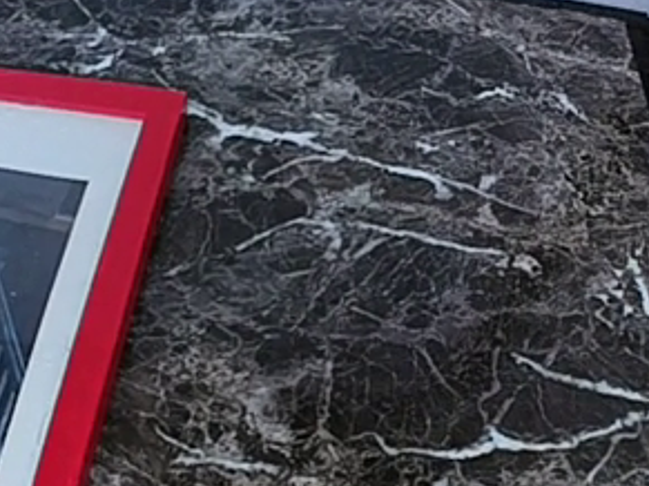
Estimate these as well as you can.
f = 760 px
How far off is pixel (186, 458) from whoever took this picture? Roughly 34.4 cm.
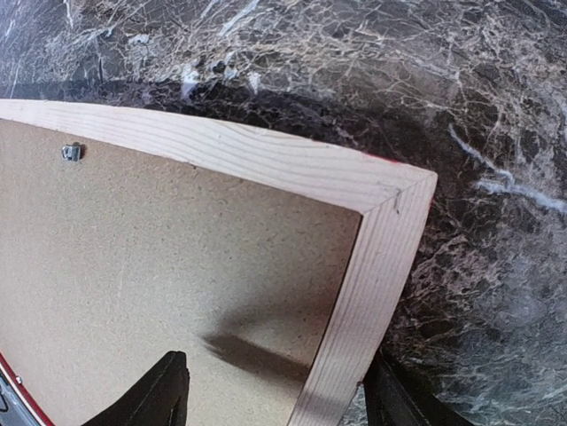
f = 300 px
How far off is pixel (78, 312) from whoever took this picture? Roughly 14.4 cm.
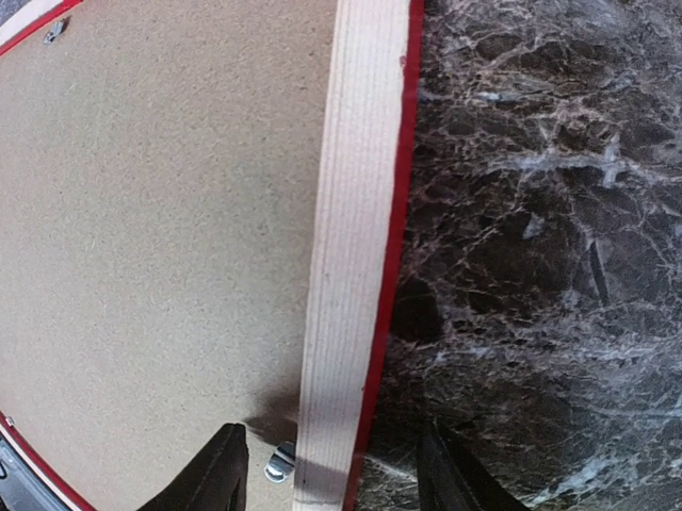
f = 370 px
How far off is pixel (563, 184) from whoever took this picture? Roughly 7.3 cm.
